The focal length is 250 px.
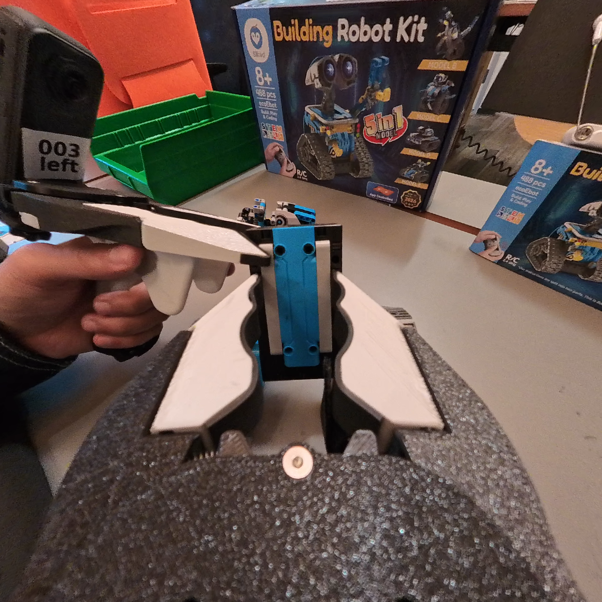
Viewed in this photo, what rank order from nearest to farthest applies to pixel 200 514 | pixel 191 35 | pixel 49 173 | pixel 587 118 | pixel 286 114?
pixel 200 514
pixel 49 173
pixel 587 118
pixel 286 114
pixel 191 35

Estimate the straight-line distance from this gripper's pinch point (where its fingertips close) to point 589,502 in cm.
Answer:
24.3

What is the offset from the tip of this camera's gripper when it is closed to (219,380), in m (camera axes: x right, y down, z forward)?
(-0.023, 0.038, -0.079)

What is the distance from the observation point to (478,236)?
12.81 inches

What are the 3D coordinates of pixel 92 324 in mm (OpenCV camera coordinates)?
(-147, 16, 178)

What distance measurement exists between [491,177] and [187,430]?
2369 millimetres

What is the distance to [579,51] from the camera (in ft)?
0.753

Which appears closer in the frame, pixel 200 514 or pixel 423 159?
pixel 200 514

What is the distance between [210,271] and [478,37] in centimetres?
33.5

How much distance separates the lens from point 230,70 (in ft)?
3.036

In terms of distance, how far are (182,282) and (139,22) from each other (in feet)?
2.035

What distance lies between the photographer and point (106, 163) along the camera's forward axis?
456mm

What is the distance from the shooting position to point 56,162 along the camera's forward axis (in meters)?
0.166

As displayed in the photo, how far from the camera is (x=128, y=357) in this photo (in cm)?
20.7

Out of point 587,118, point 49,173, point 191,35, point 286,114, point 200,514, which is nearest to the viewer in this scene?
point 200,514

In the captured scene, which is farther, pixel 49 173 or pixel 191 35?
pixel 191 35

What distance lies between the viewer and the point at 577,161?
0.771 feet

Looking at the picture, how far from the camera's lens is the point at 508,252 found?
0.304 metres

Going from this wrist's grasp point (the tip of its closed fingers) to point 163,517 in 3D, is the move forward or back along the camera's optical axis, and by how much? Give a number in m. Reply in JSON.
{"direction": "back", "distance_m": 0.108}

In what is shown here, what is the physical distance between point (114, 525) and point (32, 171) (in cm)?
21.3

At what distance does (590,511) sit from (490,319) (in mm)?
155

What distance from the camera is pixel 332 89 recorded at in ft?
1.131

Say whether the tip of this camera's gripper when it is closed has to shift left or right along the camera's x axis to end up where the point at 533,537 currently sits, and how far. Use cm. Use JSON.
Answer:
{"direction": "right", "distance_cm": 4.2}

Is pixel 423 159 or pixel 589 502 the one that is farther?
pixel 423 159

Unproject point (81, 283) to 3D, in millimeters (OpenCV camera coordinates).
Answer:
(-148, -12, 170)

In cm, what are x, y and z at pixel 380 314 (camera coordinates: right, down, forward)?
(3.2, 0.5, 10.0)

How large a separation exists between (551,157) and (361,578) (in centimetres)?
36.3
